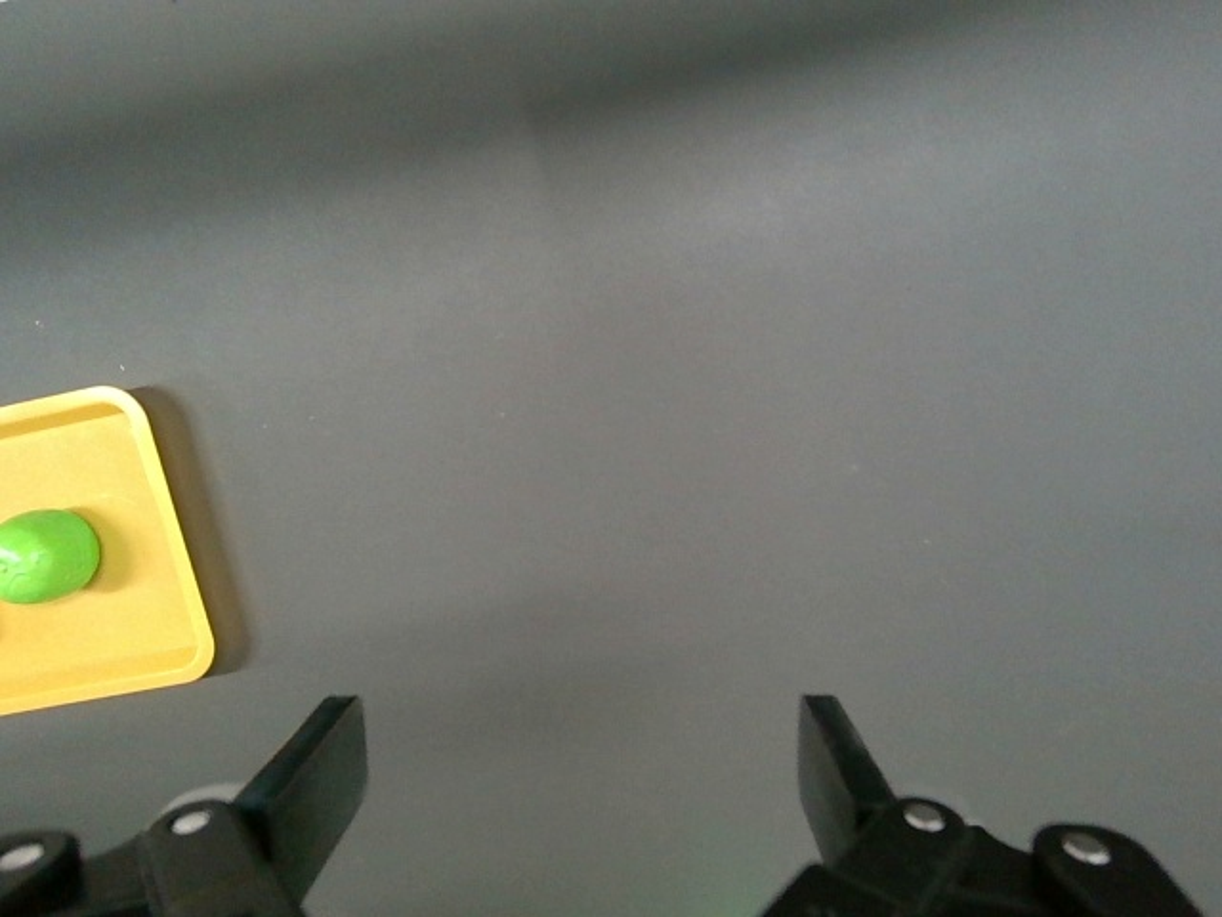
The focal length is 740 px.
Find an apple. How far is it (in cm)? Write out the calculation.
Pixel: (48, 554)
Endpoints: (50, 511), (50, 600)
Size in pixels = 600 - 511 = 89 px
Actual size ≈ 7.4 cm
Distance = focal length · actual size / size in pixels = 740 · 7.4 / 89 = 61.5 cm
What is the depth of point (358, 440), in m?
0.62
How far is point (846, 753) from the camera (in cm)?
12.2
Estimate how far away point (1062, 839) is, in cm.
9.7
